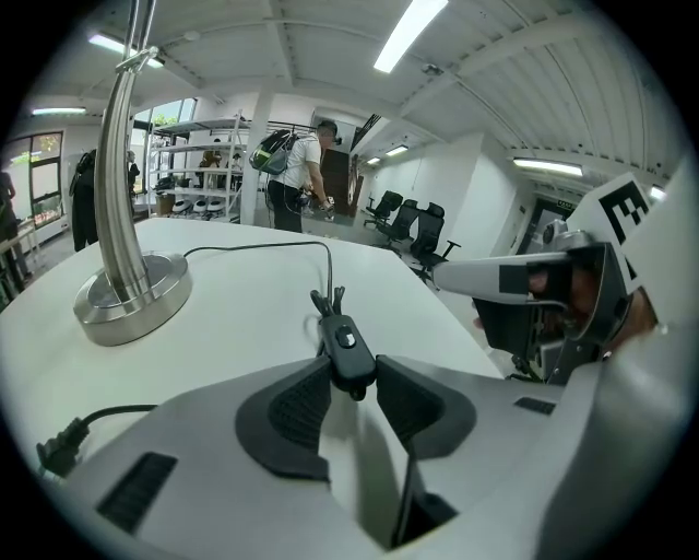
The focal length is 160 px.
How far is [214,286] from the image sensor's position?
17.3 cm

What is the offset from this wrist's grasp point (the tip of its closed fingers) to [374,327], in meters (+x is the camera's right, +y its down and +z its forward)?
(0.021, 0.005, 0.076)

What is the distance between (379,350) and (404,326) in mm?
60

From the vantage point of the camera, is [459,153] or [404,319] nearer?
[404,319]

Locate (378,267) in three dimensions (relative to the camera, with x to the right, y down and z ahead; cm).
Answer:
(6.4, -2.2, 35.9)

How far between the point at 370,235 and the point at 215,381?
400.9 cm

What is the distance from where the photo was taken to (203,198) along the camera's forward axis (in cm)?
233.5

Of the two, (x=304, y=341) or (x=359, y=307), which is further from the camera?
(x=359, y=307)

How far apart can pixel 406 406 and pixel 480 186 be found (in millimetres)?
3563

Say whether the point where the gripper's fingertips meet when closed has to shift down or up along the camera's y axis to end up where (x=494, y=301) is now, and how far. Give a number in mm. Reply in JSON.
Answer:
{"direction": "up", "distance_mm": 36}

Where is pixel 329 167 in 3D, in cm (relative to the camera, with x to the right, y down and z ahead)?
(-81.7, -447.8, 597.4)

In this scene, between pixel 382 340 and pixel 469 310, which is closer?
pixel 382 340

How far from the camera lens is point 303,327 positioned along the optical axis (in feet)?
0.525

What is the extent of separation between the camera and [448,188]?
2672 mm

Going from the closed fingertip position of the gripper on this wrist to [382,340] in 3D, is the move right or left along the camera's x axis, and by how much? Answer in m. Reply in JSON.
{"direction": "right", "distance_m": 0.029}

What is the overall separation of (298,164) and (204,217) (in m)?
2.318

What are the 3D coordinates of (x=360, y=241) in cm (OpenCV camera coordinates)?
(24.2, -75.1, 335.0)

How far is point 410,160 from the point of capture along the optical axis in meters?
3.863

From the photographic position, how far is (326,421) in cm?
9.0

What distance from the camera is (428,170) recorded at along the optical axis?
319.5 centimetres

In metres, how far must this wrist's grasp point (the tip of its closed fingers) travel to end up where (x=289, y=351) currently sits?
0.065

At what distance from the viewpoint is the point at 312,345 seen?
14.5cm

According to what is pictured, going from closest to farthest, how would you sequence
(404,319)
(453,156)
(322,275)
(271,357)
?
(271,357) → (404,319) → (322,275) → (453,156)

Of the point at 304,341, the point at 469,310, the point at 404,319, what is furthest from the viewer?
the point at 469,310

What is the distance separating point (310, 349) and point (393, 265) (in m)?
0.307

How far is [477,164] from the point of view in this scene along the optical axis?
2.038 meters

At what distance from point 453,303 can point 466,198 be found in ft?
6.024
